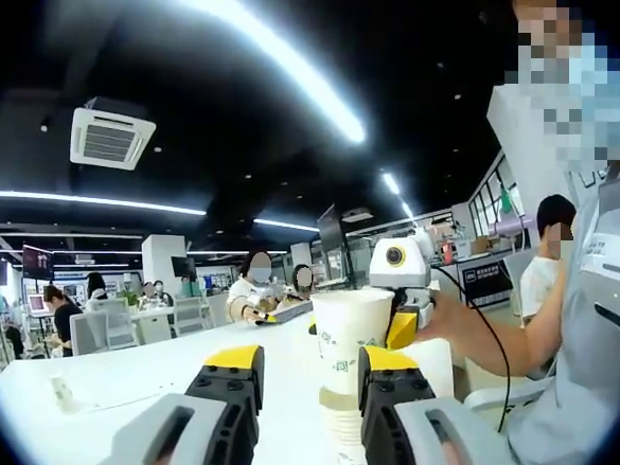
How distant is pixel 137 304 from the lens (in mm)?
2366

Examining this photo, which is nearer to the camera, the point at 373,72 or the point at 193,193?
the point at 373,72

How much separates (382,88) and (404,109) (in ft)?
1.861

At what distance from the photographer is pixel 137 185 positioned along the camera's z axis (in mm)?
2917

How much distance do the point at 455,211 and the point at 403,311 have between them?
23.881ft

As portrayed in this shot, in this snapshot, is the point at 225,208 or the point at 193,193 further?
the point at 225,208

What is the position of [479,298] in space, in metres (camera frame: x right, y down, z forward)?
(2.226, 0.832, 2.226)

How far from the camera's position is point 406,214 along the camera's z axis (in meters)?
5.747

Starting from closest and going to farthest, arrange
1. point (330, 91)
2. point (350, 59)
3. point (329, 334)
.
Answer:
point (329, 334)
point (350, 59)
point (330, 91)

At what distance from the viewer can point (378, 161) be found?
12.502 ft

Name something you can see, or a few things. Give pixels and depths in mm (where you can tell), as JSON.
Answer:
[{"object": "white table", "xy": [117, 383]}, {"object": "white paper cup", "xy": [351, 325], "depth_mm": 146}]

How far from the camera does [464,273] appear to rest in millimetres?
2370

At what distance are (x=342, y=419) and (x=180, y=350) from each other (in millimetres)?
855

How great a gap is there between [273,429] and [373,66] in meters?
2.653

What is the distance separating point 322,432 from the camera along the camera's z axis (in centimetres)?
22.4

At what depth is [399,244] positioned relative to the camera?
0.258m

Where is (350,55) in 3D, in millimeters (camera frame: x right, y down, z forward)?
(367, -1732, 1648)

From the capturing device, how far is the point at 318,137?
118.66 inches
